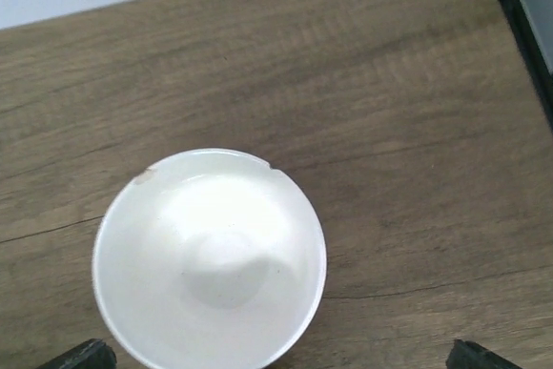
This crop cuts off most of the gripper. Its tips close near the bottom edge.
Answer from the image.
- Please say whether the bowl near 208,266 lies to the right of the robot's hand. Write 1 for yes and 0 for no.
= 0
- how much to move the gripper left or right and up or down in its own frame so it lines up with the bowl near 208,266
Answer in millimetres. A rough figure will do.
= 47 to the left; 52 down
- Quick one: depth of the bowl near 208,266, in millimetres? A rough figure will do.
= 239
